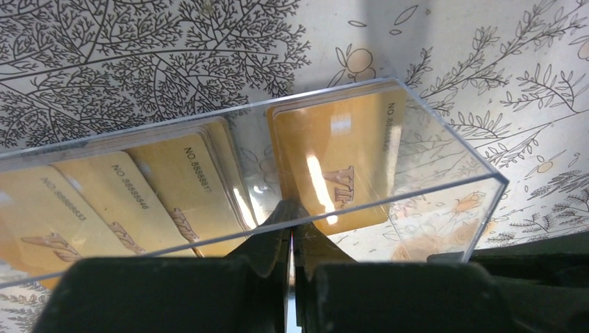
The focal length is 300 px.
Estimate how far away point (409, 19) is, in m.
0.107
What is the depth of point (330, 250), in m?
0.086
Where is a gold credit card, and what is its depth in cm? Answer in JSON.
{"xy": [107, 180], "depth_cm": 12.0}
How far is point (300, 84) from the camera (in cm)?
11.7
